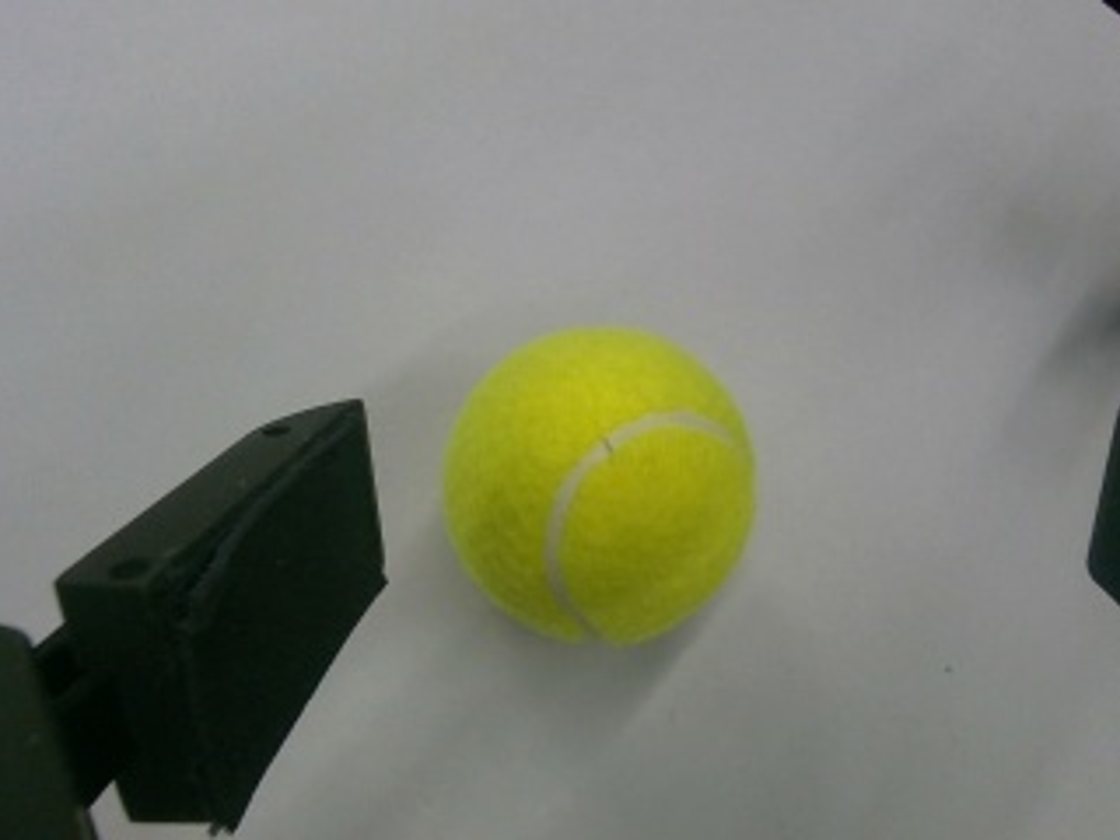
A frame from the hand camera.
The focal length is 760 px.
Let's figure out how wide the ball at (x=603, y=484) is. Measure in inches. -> 2.4 inches
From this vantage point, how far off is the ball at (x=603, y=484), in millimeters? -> 133 millimeters
